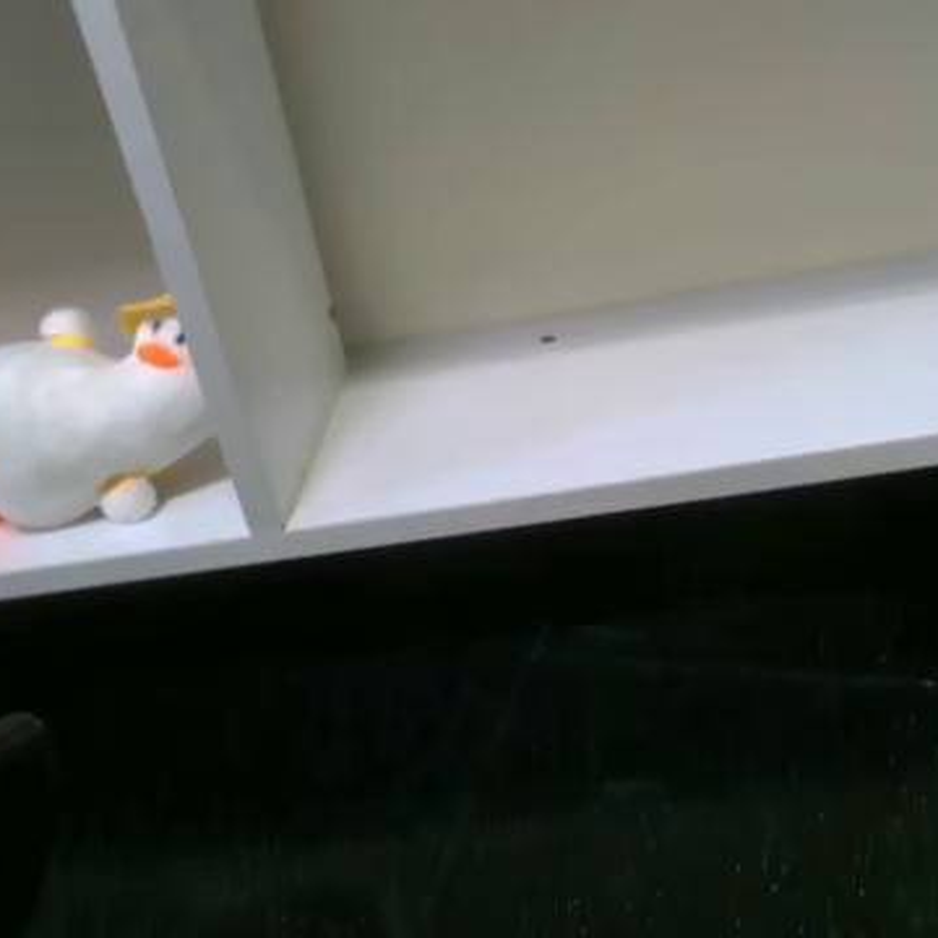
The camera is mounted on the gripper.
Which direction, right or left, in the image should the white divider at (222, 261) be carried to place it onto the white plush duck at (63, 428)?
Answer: left
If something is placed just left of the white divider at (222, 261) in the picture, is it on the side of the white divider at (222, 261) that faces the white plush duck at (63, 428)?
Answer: yes
